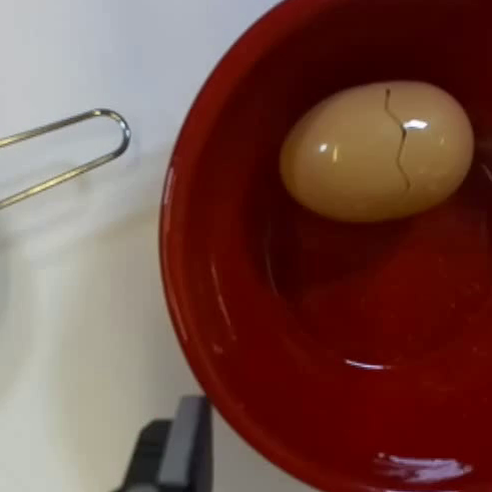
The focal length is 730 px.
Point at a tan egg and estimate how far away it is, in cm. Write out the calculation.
Position in the image: (377, 150)
Edges: (280, 166), (474, 138)
Span in the image = sqrt((474 - 280)^2 + (166 - 138)^2) = 196 px
Physical span: about 5.8 cm
Depth = focal length * physical span / span in the image = 730 * 5.8 / 196 = 21.6 cm
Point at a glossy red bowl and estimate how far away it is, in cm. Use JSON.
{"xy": [432, 411], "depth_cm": 24.6}
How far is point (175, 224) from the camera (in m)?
0.192
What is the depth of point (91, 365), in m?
0.266
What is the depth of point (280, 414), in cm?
21.0
